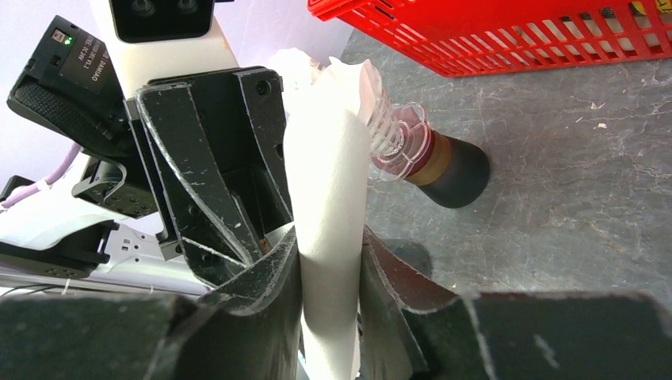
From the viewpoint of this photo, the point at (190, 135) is 15.2 centimeters away.
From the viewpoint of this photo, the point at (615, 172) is 32.3 centimeters away.
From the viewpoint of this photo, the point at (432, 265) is 45.2 centimeters away.
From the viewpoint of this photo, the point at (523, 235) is 37.2 centimeters away.
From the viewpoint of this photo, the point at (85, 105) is 20.6 centimeters away.
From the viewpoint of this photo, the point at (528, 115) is 40.9 centimeters away.
